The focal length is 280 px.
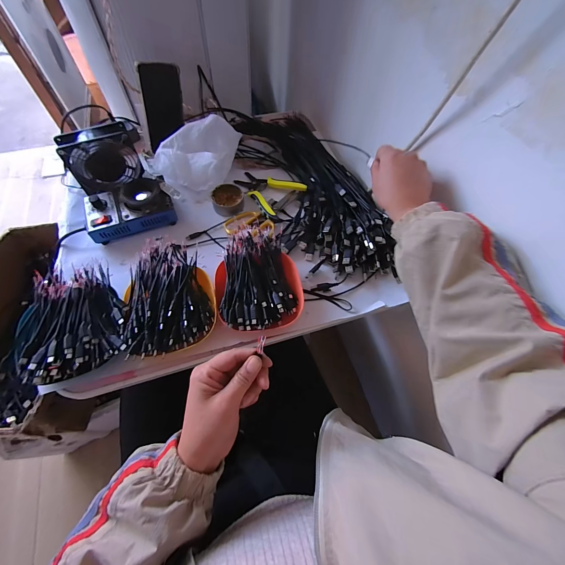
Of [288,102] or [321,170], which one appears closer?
[321,170]

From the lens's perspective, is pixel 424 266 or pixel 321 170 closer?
pixel 424 266

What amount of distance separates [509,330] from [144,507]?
1.241ft

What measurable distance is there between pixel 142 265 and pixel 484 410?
0.472 metres

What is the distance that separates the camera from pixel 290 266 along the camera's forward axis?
0.472 metres

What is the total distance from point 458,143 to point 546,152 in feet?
0.344

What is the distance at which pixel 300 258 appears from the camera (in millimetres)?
520

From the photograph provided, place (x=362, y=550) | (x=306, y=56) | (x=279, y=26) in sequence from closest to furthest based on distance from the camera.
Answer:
1. (x=362, y=550)
2. (x=306, y=56)
3. (x=279, y=26)

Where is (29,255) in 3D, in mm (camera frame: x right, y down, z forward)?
(-651, -72, 712)

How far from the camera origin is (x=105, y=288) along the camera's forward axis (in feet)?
1.420

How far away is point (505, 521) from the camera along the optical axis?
0.621ft

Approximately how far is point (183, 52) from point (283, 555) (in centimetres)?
79.6

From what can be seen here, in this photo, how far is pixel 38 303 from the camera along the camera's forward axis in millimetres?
408

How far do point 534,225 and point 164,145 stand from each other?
615 mm

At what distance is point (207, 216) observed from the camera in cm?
56.4

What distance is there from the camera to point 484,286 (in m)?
0.300

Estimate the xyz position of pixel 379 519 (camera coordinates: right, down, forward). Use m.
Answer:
(0.072, 0.175, 0.218)

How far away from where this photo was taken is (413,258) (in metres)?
0.336

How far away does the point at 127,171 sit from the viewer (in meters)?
0.551

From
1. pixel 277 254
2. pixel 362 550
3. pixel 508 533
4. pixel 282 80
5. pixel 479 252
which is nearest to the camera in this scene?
pixel 508 533

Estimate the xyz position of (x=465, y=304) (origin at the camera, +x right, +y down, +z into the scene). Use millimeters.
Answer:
(192, 22, 301)

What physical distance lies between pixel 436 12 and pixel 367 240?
0.303m
